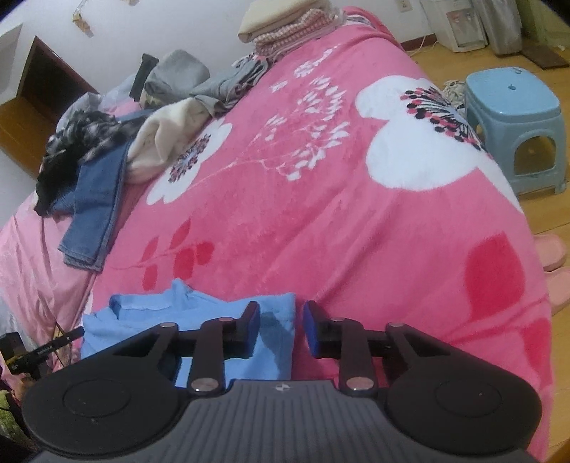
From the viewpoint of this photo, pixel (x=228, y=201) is 30.7 cm away.
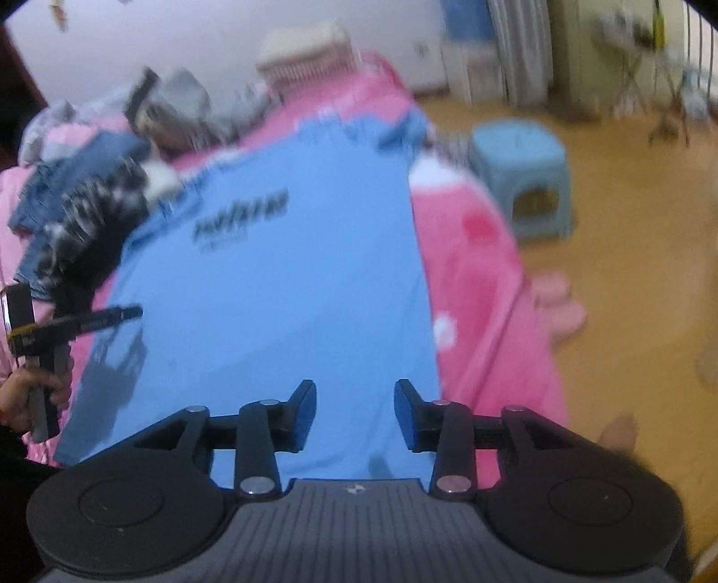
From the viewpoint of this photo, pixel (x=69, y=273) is 45.2 cm away.
